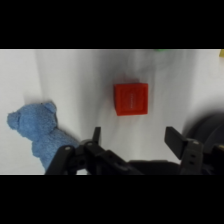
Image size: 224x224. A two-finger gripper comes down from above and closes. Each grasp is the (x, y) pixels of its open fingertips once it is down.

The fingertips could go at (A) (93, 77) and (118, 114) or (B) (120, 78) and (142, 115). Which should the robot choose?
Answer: B

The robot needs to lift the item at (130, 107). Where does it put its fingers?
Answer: [[109, 99], [148, 97]]

